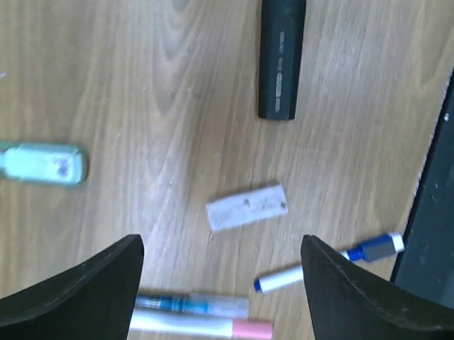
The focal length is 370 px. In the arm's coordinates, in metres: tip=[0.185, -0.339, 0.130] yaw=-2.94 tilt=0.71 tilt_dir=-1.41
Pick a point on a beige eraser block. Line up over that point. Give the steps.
Beige eraser block: at (248, 208)
Where the gripper would land: (223, 200)
Offset right in the picture: about 0.016 m
Offset up in the picture: about -0.005 m
Picture right, in the arm's axes = (cos(yaw), sin(yaw)) = (cos(-2.94), sin(-2.94)) = (-0.980, -0.200)
Picture up, in the arm's axes = (-sin(yaw), cos(yaw)) = (0.200, -0.980)
Move = offset right * picture right + offset up * picture up = 0.016 * (-0.980, -0.200) + (-0.005) * (0.200, -0.980) = (-0.017, 0.002) m
New position = tip + move = (0.185, -0.339) + (-0.017, 0.002) = (0.168, -0.337) m
Distance to move = sqrt((-0.017)^2 + 0.002^2) = 0.017 m
Lined up already (within 0.02 m)? 0.017 < 0.02, so yes
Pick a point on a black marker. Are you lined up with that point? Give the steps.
Black marker: at (278, 56)
Where the gripper would land: (223, 200)
Offset right in the picture: about 0.035 m
Offset up in the picture: about 0.092 m
Picture right, in the arm's axes = (cos(yaw), sin(yaw)) = (cos(-2.94), sin(-2.94)) = (-0.980, -0.200)
Picture up, in the arm's axes = (-sin(yaw), cos(yaw)) = (0.200, -0.980)
Move = offset right * picture right + offset up * picture up = 0.035 * (-0.980, -0.200) + 0.092 * (0.200, -0.980) = (-0.016, -0.097) m
New position = tip + move = (0.185, -0.339) + (-0.016, -0.097) = (0.169, -0.436) m
Distance to move = sqrt((-0.016)^2 + (-0.097)^2) = 0.098 m
Lined up (within 0.02 m)? 0.098 >= 0.02, so no
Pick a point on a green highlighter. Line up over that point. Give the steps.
Green highlighter: at (24, 164)
Where the gripper would land: (223, 200)
Offset right in the picture: about -0.128 m
Offset up in the picture: about 0.026 m
Picture right, in the arm's axes = (cos(yaw), sin(yaw)) = (cos(-2.94), sin(-2.94)) = (-0.980, -0.200)
Picture up, in the arm's axes = (-sin(yaw), cos(yaw)) = (0.200, -0.980)
Move = offset right * picture right + offset up * picture up = -0.128 * (-0.980, -0.200) + 0.026 * (0.200, -0.980) = (0.131, 0.000) m
New position = tip + move = (0.185, -0.339) + (0.131, 0.000) = (0.316, -0.339) m
Distance to move = sqrt(0.131^2 + 0.000^2) = 0.131 m
Lined up already (within 0.02 m)? 0.131 >= 0.02, so no
